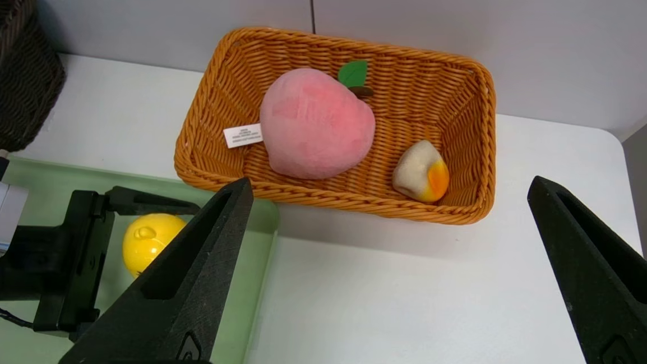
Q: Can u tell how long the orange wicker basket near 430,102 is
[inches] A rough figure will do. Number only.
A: 12
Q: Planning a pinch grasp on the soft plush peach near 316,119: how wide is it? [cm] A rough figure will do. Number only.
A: 12
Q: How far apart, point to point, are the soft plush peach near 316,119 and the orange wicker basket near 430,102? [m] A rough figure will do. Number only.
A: 0.16
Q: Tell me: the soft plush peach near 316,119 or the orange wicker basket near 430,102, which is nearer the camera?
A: soft plush peach
